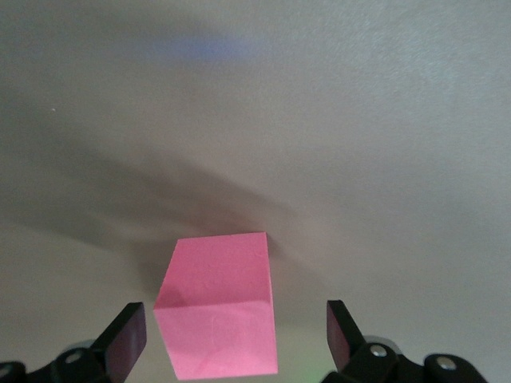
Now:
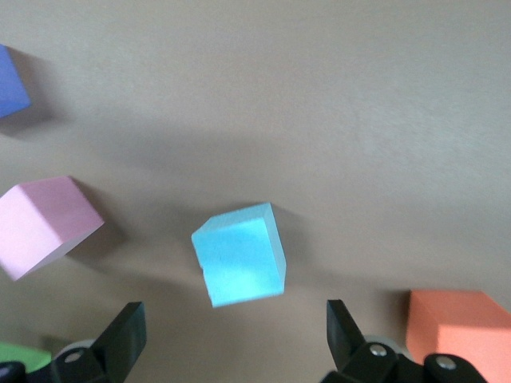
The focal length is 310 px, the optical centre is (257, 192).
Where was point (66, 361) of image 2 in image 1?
on the gripper
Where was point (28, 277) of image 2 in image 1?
out of view
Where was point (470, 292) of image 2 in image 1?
out of view
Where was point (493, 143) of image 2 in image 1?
out of view
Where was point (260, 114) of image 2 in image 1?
out of view
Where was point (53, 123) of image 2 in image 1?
out of view
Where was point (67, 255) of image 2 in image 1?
out of view
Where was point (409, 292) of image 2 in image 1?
out of view
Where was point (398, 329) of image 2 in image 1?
out of view
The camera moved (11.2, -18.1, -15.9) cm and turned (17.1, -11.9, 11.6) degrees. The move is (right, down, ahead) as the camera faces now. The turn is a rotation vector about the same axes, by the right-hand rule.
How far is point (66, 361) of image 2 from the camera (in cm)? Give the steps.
Match in image 1: it moves with the camera, so can't triangulate
Depth ≈ 10.0 cm
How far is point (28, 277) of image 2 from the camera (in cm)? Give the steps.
Match in image 1: out of view, so can't triangulate
Depth ≈ 32.9 cm
